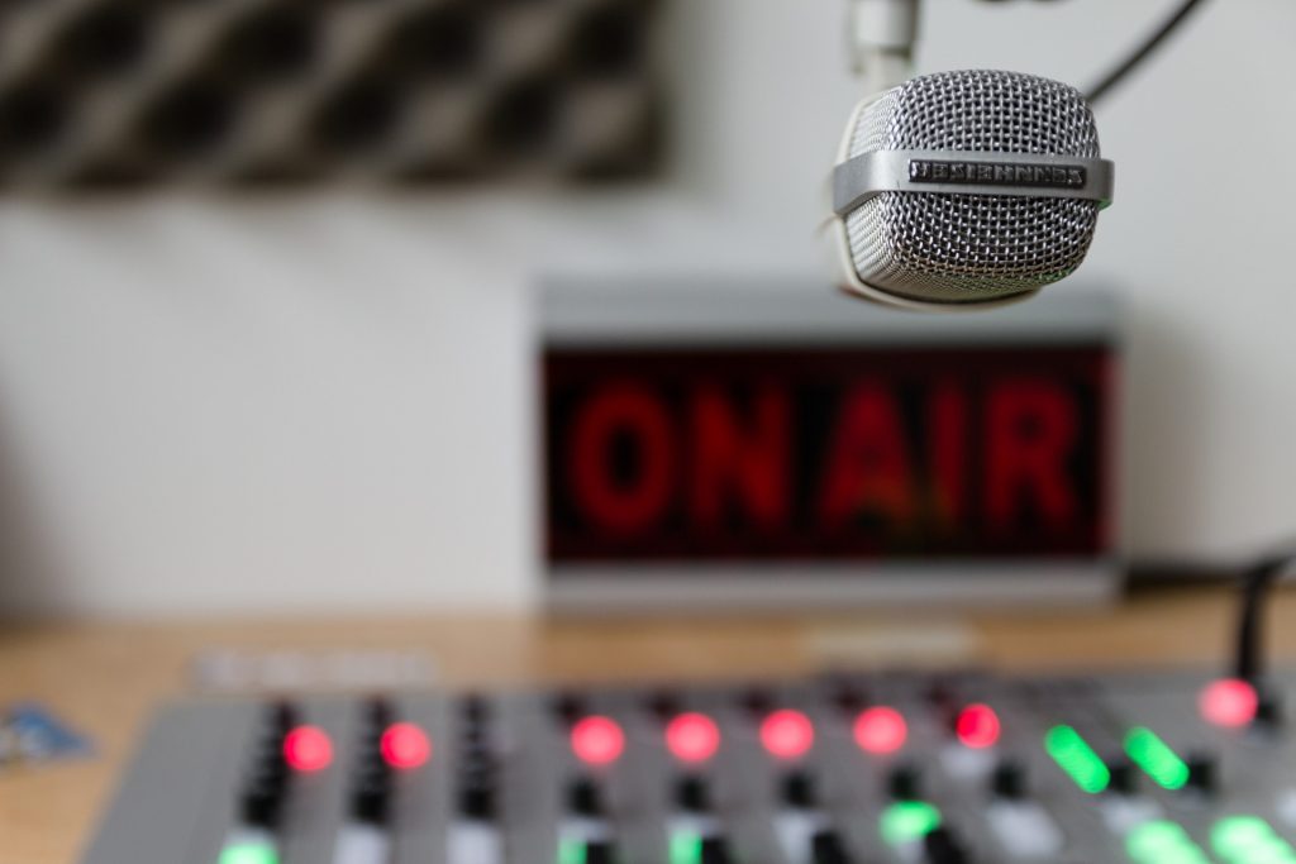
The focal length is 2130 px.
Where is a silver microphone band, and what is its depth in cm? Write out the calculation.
Location: (970, 176)
Edges: (832, 176), (1115, 176)
Apparent size = 1115 - 832 = 283 px
True size: about 6.2 cm
Depth = focal length * true size / apparent size = 2130 * 6.2 / 283 = 46.7 cm
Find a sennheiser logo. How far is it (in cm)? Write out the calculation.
Location: (996, 173)
Edges: (909, 170), (1087, 177)
Apparent size = sqrt((1087 - 909)^2 + (177 - 170)^2) = 178 px
True size: about 3.9 cm
Depth = focal length * true size / apparent size = 2130 * 3.9 / 178 = 46.7 cm
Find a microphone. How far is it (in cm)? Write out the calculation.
Location: (966, 190)
Edges: (833, 238), (1097, 146)
Apparent size = sqrt((1097 - 833)^2 + (238 - 146)^2) = 280 px
True size: about 6.2 cm
Depth = focal length * true size / apparent size = 2130 * 6.2 / 280 = 47.2 cm
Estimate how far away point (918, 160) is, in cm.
46.9
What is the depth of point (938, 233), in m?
0.47
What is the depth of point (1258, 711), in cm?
69.4
